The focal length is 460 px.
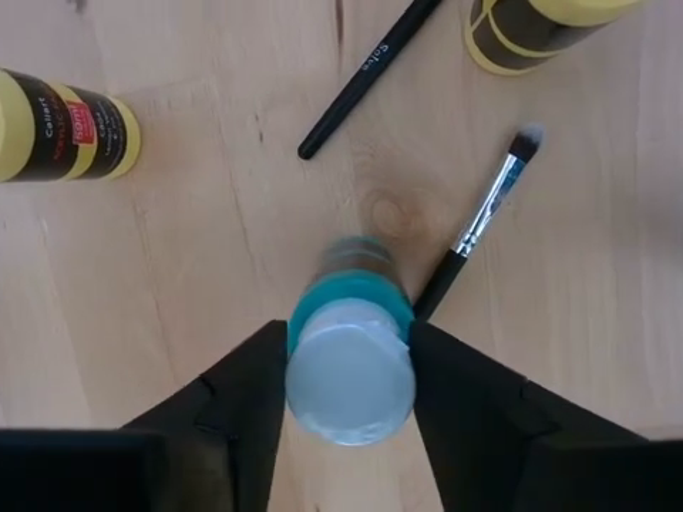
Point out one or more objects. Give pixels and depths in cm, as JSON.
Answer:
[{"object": "teal shoulder", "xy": [333, 288], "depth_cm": 11.5}, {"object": "small teal bottle", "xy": [350, 373], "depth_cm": 9.3}, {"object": "yellow bottle", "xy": [30, 127], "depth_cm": 12.1}]

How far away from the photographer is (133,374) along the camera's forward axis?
205mm

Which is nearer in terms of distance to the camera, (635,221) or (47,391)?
(635,221)

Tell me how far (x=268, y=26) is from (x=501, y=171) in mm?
104

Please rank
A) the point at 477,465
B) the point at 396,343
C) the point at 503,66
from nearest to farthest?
the point at 477,465 < the point at 396,343 < the point at 503,66

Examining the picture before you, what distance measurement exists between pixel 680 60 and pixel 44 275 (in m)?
0.266

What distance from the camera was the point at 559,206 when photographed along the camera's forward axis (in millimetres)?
182

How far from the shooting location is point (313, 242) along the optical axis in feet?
0.620

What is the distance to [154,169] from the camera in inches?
7.36

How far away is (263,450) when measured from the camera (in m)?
0.077

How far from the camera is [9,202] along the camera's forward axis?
19.3 cm

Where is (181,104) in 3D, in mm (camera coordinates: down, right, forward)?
(-61, -65, 182)

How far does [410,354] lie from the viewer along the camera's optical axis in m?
0.101

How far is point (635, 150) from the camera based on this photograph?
0.579 feet

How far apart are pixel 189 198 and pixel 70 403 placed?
4.65 inches

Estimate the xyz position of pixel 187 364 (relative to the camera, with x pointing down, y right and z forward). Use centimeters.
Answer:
(4.9, -7.0, 20.3)

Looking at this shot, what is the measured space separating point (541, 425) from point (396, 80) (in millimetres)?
144

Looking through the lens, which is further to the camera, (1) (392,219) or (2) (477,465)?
(1) (392,219)
